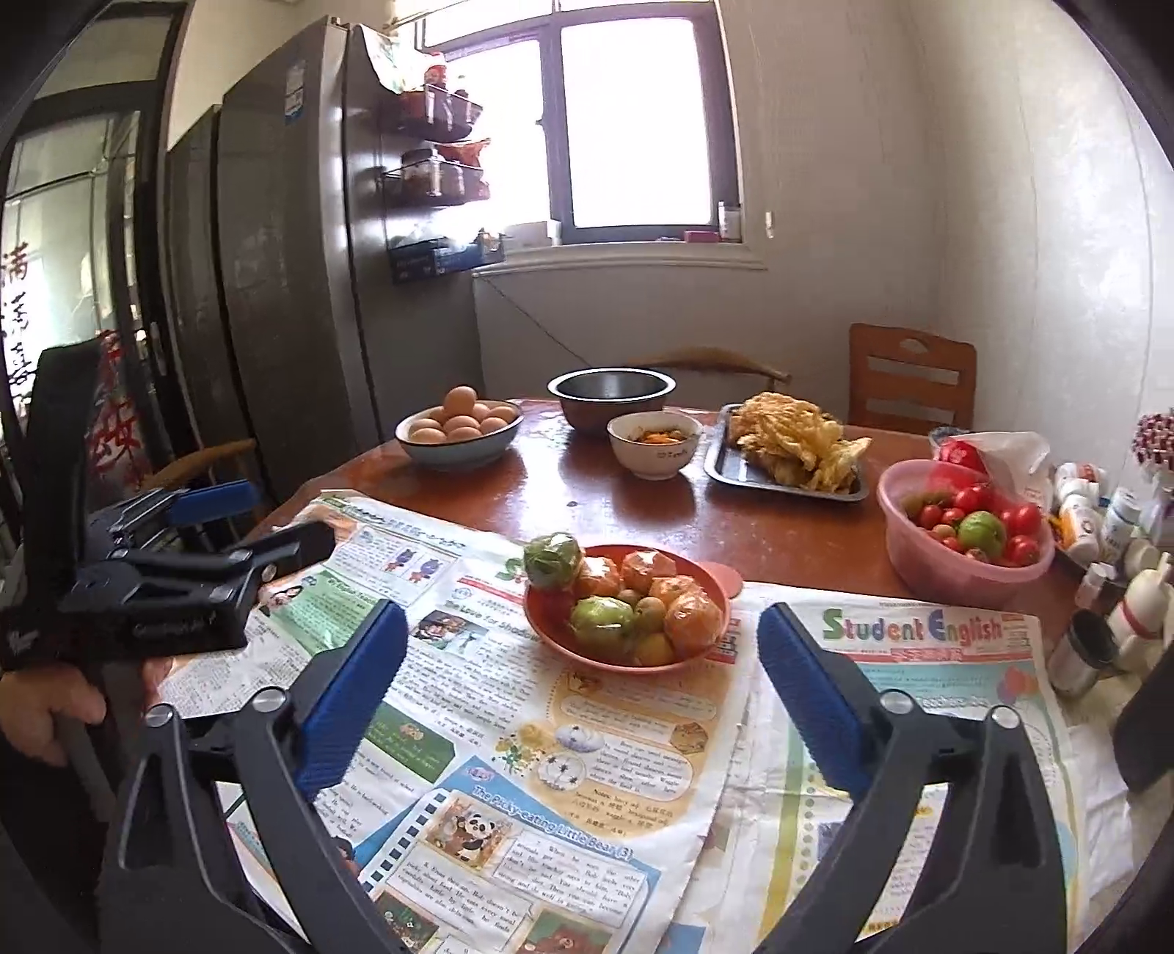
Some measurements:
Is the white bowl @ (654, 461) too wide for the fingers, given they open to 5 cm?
yes
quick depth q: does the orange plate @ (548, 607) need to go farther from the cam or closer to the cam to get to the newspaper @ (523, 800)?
closer
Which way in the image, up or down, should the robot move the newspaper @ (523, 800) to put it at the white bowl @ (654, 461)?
up
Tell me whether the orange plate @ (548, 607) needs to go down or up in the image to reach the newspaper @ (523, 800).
down
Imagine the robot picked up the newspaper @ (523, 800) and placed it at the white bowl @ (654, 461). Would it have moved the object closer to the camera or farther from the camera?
farther
